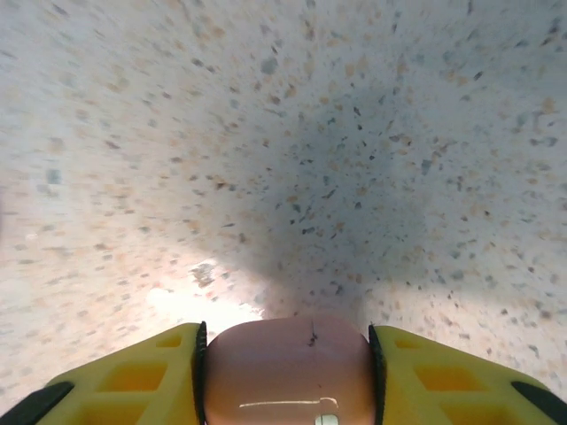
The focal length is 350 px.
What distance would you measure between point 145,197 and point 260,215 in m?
0.04

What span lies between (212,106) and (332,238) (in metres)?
0.06

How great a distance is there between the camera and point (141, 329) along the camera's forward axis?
131 mm

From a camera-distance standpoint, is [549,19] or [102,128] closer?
[549,19]

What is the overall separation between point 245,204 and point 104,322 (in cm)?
7.5

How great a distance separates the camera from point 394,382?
0.229 feet

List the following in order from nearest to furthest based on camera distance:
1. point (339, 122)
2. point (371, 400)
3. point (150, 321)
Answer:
point (371, 400)
point (339, 122)
point (150, 321)

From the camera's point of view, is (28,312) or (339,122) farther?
(28,312)

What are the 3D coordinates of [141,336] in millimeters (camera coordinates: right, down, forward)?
(-55, 46, 132)

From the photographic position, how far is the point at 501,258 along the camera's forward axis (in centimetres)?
10.4

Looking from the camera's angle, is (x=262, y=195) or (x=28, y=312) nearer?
(x=262, y=195)

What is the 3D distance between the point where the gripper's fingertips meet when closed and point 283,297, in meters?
0.03

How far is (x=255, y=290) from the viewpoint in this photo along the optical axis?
0.12 metres

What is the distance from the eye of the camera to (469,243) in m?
0.10

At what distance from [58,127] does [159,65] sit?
0.141 feet

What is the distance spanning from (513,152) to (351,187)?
4.6 cm

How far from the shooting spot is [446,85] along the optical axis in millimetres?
95

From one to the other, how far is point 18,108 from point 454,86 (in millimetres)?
141

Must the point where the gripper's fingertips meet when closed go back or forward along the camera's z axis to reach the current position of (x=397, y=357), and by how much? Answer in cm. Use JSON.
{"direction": "back", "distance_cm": 2.1}

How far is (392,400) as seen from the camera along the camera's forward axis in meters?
0.07

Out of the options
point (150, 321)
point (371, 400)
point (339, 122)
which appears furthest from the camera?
point (150, 321)

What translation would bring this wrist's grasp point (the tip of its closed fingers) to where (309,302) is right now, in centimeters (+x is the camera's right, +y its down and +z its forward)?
(0.7, -0.5, 2.4)

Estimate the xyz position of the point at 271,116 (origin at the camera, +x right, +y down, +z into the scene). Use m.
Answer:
(-0.004, -0.030, 0.105)

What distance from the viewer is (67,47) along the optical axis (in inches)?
4.34

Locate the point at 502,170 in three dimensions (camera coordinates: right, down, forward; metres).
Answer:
(0.062, -0.013, 0.098)

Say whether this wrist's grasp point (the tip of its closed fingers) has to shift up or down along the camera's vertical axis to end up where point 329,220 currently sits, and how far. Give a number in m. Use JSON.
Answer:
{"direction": "up", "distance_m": 0.033}

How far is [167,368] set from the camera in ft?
0.22
